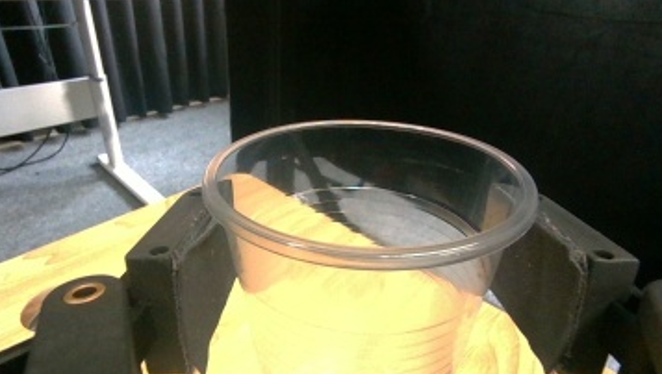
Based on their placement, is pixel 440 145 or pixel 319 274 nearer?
pixel 319 274

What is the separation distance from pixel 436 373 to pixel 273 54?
51.92 inches

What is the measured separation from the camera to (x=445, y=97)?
3.737ft

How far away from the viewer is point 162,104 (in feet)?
7.178

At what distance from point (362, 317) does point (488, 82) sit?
109.6 cm

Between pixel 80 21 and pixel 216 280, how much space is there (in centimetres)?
159.9

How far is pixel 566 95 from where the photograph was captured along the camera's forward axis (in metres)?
0.933

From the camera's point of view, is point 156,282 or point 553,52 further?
point 553,52

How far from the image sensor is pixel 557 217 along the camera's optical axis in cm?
8.4

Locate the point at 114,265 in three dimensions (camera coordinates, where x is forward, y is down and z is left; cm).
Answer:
(34.9, 7.0, 19.2)

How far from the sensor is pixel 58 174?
161.5 centimetres

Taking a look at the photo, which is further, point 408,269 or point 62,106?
point 62,106

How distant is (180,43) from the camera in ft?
7.012

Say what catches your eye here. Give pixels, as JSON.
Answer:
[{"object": "clear plastic cup", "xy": [366, 254]}]

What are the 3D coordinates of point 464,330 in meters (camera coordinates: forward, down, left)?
(0.081, 0.029, -0.027)

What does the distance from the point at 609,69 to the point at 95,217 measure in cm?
155.6

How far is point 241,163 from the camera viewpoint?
100 mm

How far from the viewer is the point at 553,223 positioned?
3.23 inches
